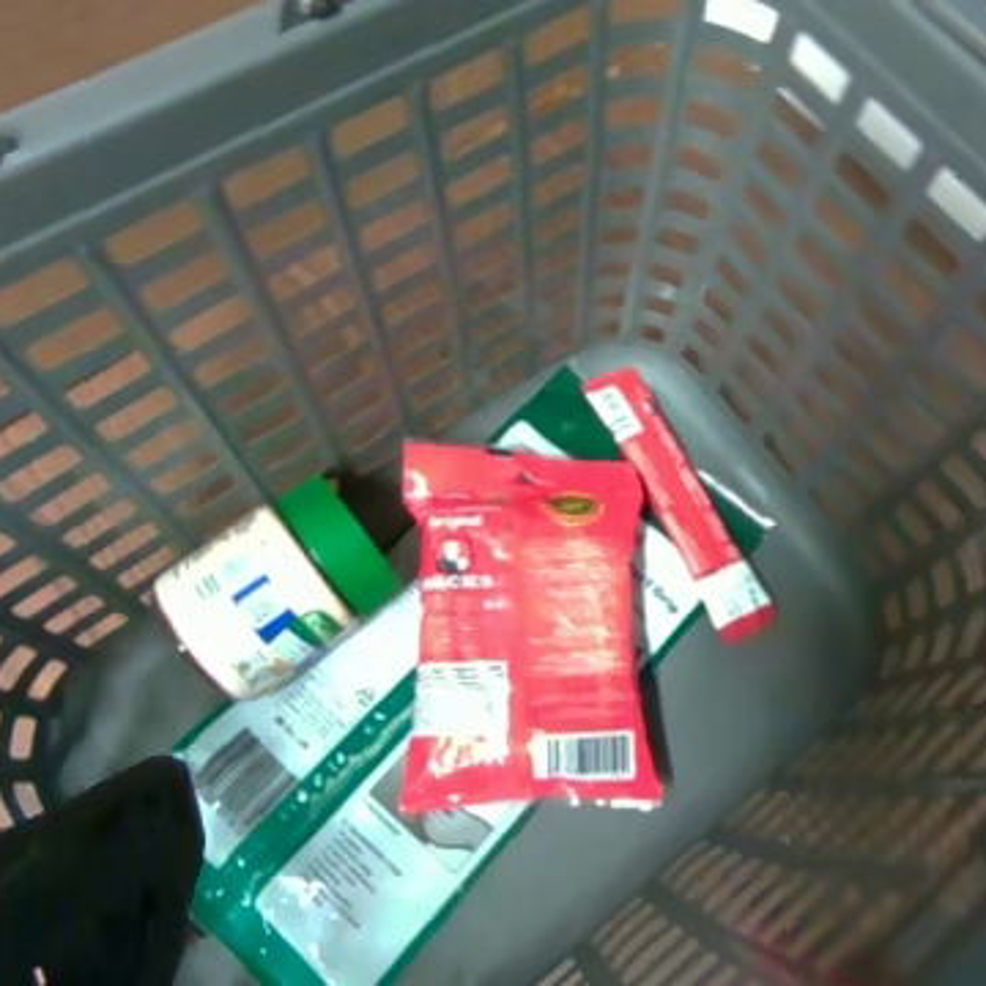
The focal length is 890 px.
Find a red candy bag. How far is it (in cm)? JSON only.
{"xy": [529, 729], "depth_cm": 37.7}
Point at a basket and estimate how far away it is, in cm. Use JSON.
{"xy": [121, 305], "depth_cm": 26.4}
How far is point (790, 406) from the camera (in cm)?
42.2
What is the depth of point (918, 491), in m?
0.38
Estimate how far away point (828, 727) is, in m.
0.41
